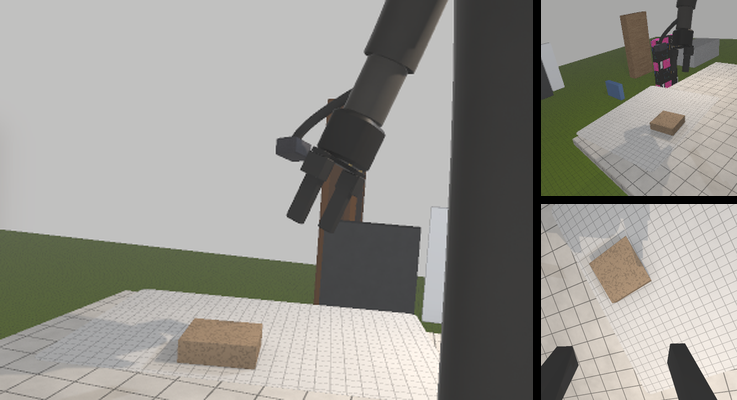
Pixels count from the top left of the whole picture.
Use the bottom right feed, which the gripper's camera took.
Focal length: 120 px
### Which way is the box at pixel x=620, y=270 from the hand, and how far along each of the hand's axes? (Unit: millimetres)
left: 17; up: 41; forward: 179

